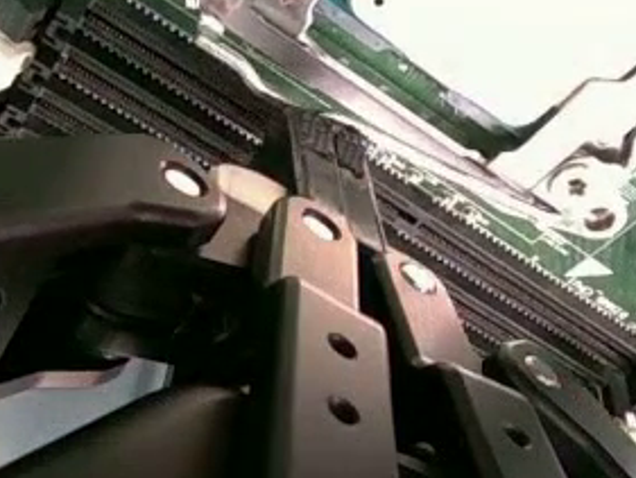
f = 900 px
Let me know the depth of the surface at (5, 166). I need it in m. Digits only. 0.099
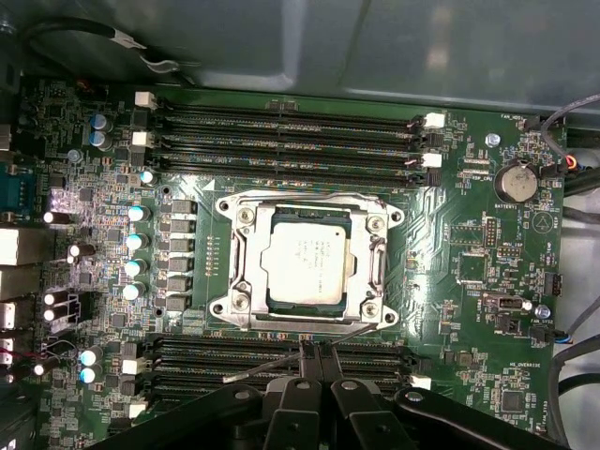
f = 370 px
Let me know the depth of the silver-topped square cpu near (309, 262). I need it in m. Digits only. 0.199
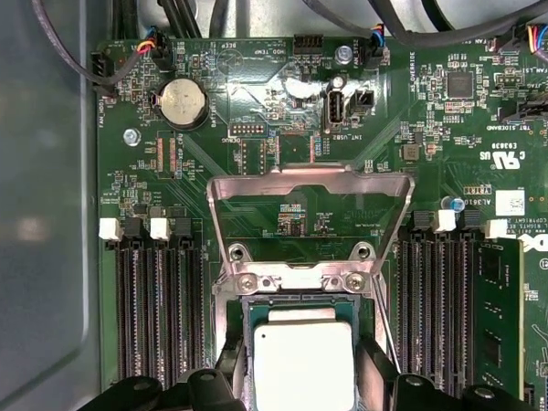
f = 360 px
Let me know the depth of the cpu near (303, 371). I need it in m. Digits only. 0.145
